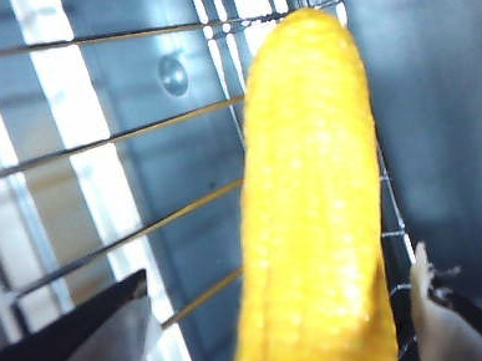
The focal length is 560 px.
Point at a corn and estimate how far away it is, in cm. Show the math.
Location: (314, 253)
Edges: (241, 239), (381, 243)
Apparent size = sqrt((381 - 241)**2 + (243 - 239)**2) = 140 px
True size ~ 3.7 cm
Distance from the camera = focal length * true size / apparent size = 560 * 3.7 / 140 = 14.8 cm
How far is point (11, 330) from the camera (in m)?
0.176
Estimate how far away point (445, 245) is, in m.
0.282
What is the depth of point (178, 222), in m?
0.232
